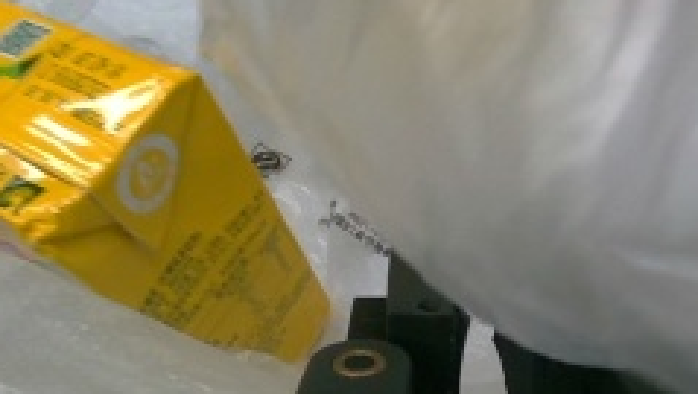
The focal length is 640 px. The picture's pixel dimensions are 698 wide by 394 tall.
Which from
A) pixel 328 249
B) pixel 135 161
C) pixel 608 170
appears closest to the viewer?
pixel 608 170

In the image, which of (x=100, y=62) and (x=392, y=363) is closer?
(x=392, y=363)

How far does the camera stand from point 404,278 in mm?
85

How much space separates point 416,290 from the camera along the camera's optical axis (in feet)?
0.272

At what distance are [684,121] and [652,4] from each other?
0.012 metres

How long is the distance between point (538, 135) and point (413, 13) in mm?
18

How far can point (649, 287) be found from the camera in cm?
5.9

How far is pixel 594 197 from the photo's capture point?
58 millimetres

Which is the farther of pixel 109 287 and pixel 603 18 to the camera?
pixel 109 287

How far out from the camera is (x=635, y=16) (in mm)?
59

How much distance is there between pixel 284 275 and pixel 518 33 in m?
0.115

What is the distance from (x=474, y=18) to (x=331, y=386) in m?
0.041

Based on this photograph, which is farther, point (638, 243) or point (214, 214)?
point (214, 214)

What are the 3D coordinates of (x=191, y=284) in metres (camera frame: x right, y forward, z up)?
(-0.033, 0.139, -0.019)

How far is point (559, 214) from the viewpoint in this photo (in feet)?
0.196

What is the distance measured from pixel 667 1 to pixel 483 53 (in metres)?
0.019

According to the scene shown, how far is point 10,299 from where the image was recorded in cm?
24.0

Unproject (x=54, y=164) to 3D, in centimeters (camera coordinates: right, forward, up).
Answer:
(-4.8, 11.2, 0.5)

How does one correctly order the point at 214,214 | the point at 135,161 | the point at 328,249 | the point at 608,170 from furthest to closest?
the point at 328,249, the point at 214,214, the point at 135,161, the point at 608,170

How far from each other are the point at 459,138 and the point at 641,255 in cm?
2.1

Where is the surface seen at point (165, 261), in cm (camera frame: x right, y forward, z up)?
(-3.6, 13.0, -1.3)

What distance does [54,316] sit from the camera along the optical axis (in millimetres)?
231

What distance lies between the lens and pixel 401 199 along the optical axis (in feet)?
0.230
